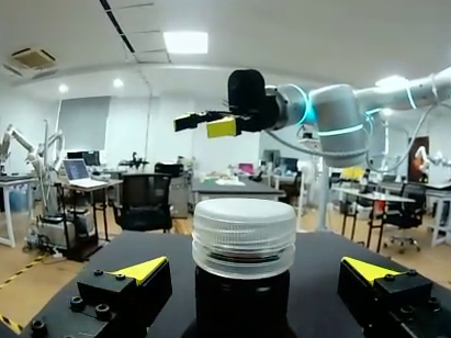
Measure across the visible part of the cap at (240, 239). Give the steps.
True size ≈ 3.5 cm
Edges: (192, 239), (295, 239)
Size in the image = 295 − 192 = 103 px
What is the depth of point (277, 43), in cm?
223.1
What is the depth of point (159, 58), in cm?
247.7
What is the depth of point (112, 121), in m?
3.338
